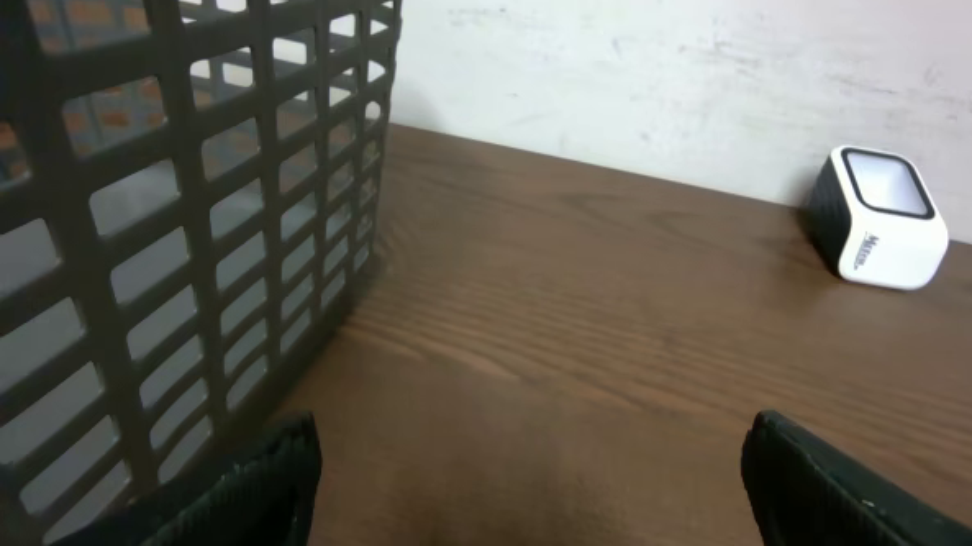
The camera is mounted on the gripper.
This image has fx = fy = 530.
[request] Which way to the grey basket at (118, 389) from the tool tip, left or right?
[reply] left
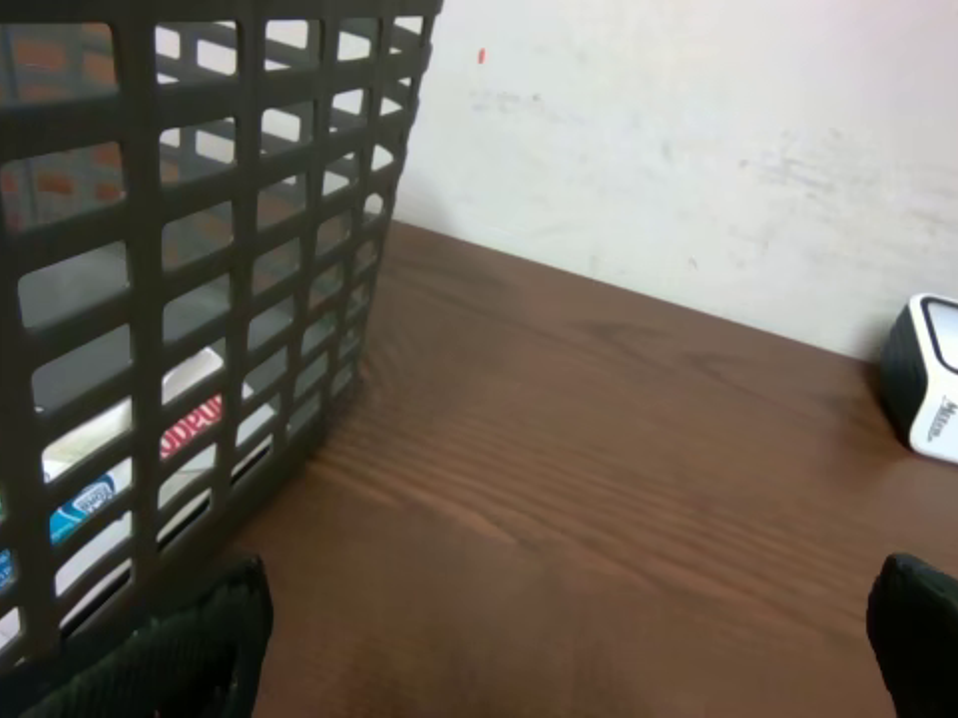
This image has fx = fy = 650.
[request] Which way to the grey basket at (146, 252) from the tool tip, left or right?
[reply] left
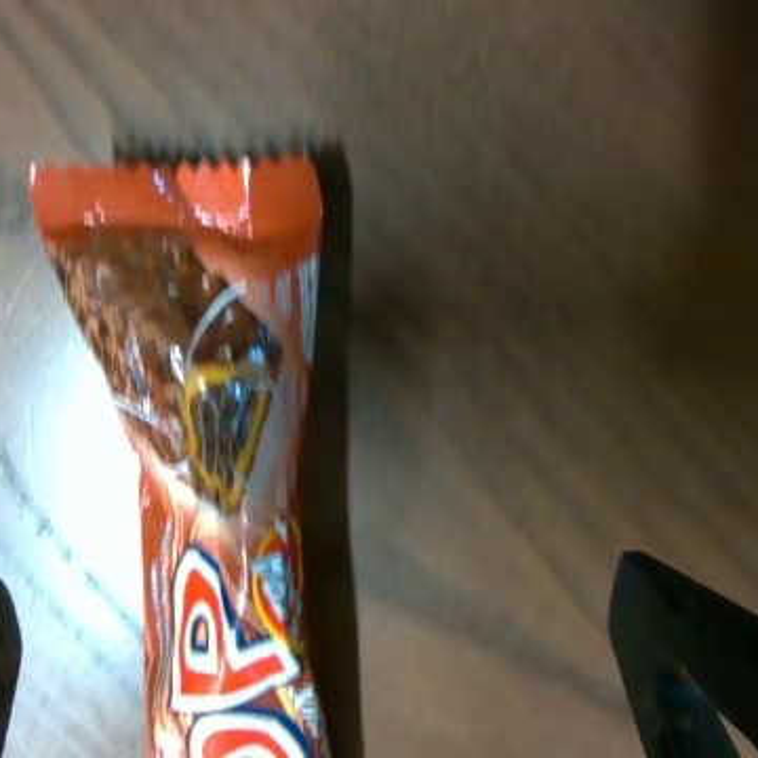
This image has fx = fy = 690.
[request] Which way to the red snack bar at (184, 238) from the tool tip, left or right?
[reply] left
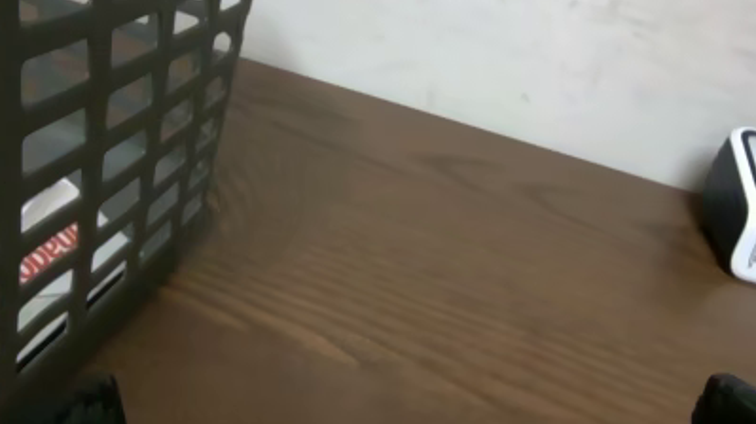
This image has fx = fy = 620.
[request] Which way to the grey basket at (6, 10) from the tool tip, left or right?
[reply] left
